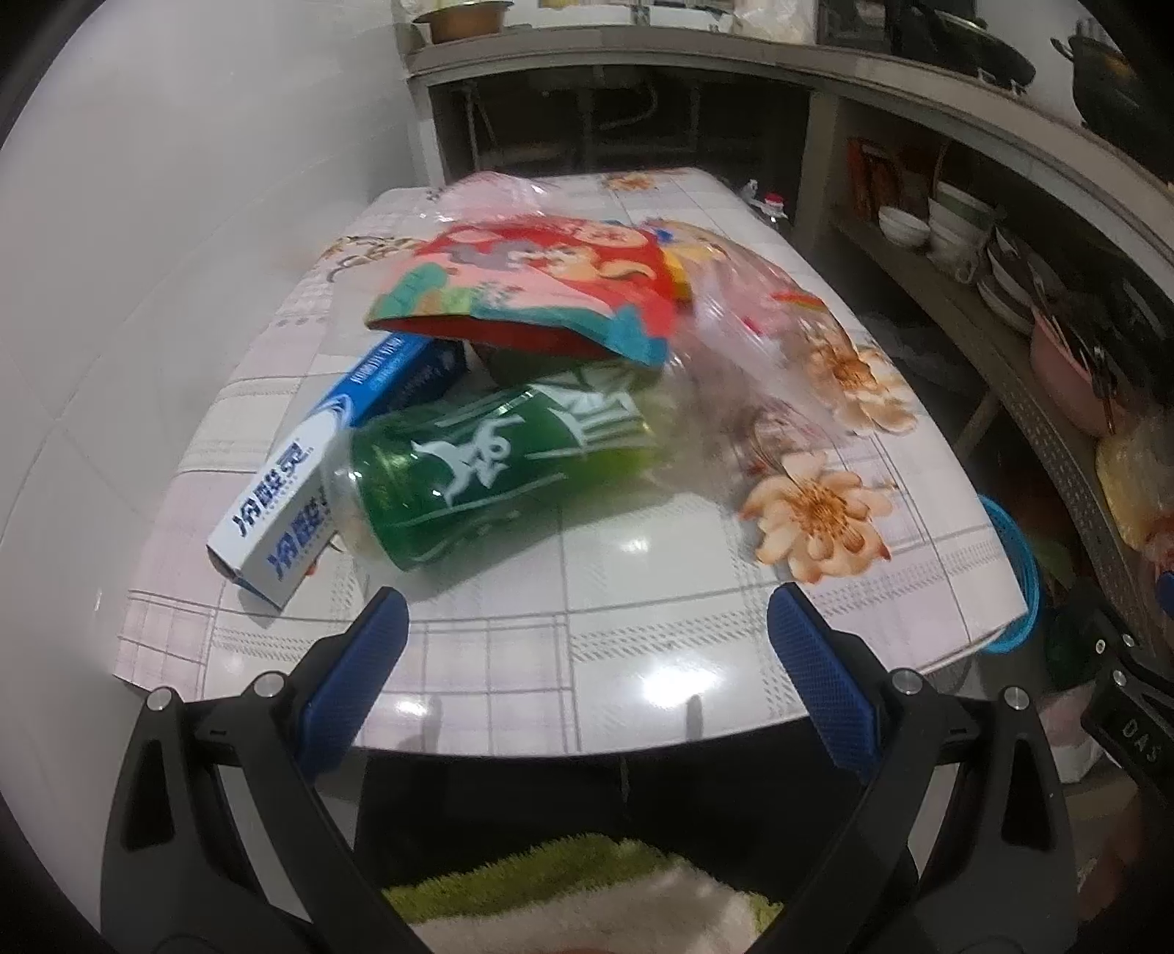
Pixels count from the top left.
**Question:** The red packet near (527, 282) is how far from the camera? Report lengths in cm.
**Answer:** That's 18.0 cm.

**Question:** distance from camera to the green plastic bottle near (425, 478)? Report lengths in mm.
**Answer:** It's 165 mm away.

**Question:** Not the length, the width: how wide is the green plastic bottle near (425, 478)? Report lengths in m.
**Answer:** Probably around 0.052 m.

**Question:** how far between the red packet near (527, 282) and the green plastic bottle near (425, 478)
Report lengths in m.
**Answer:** Straight line: 0.092 m.

